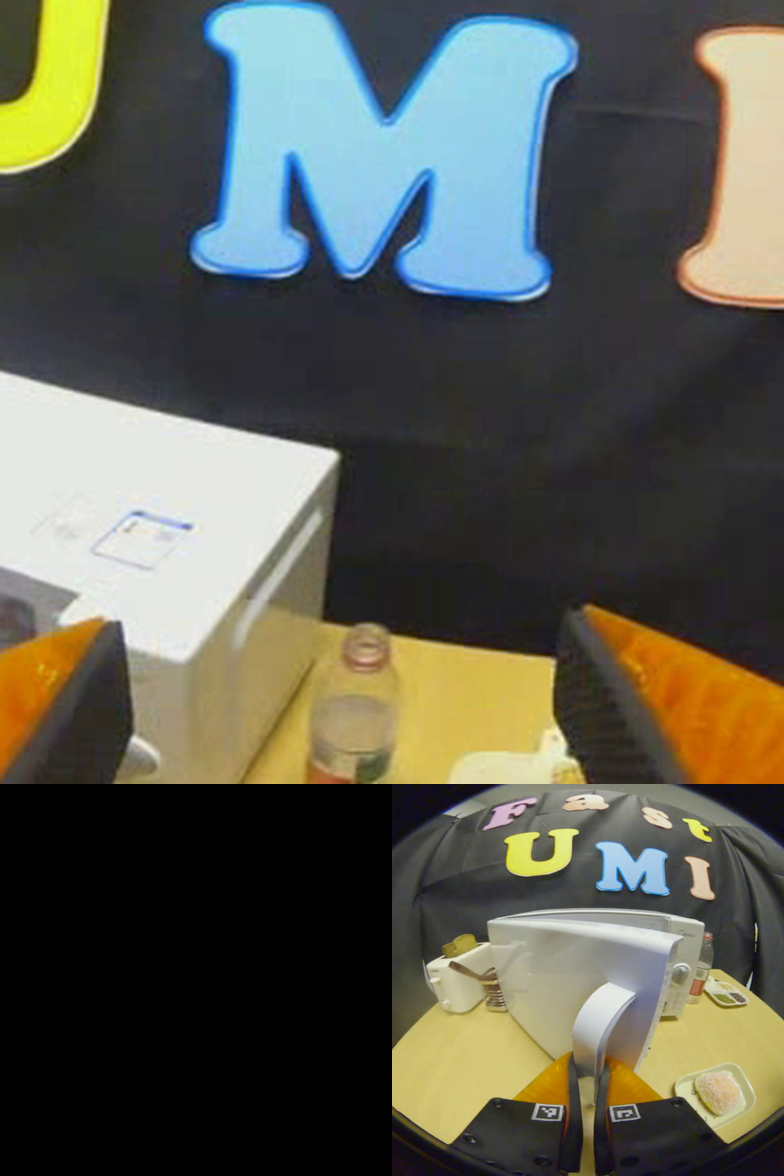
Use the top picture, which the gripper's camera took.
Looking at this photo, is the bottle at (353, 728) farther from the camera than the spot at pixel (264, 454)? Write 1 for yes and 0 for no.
0
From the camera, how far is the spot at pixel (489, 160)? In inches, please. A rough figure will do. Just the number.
28
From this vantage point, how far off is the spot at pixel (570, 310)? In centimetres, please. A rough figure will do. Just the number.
75
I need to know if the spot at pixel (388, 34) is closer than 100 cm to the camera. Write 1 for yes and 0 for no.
1
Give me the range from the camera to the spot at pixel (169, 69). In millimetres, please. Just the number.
716
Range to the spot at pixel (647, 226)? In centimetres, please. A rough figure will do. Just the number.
73
